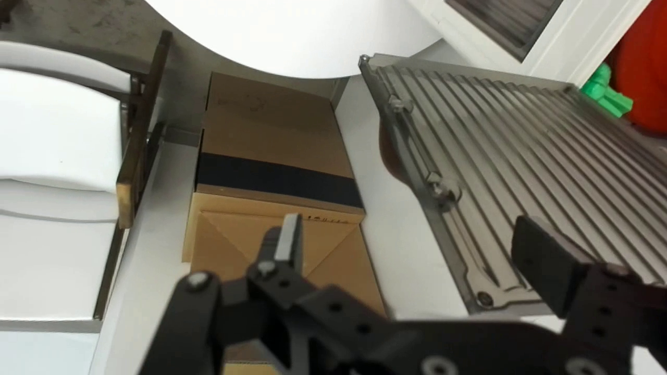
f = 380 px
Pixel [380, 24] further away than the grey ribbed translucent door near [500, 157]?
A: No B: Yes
B

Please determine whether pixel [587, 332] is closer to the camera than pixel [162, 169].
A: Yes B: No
A

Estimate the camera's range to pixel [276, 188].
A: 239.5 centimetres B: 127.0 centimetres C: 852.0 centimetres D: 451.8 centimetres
B

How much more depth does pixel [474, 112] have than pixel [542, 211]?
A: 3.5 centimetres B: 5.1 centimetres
B

